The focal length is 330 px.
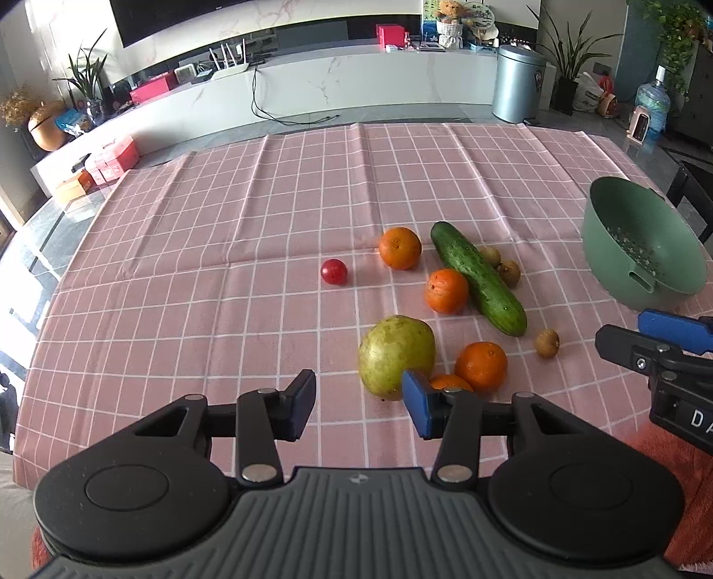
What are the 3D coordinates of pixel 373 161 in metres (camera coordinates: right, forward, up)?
(0.024, 0.496, 0.215)

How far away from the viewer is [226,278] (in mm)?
374

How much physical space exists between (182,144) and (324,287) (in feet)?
5.677

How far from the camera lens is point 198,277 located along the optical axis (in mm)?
378

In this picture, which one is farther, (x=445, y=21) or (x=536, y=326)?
(x=445, y=21)

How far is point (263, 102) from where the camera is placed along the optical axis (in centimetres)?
146.1

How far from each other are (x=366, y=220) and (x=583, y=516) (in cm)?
39.6

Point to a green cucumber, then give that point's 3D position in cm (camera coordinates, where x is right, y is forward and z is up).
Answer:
[477,276], at (11.5, 30.7, 2.0)

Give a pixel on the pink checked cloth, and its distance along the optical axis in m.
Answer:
[222,267], 0.384 m

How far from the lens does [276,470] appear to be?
0.062 metres

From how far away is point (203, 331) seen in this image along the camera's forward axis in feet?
1.091

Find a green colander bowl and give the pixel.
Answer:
[642, 245]

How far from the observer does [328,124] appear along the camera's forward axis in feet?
4.764

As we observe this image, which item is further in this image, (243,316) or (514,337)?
(243,316)

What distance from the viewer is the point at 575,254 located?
357 millimetres

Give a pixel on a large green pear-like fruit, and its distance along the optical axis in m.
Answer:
(396, 356), 0.242 m

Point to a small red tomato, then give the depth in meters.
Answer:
(333, 271), 0.341 meters

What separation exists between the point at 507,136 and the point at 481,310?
1.416 feet

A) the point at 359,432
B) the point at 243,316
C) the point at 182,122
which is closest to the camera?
the point at 359,432

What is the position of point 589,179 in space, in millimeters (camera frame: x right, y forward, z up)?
(409, 457, 209)

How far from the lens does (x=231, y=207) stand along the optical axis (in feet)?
1.495

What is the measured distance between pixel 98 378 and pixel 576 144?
905 millimetres
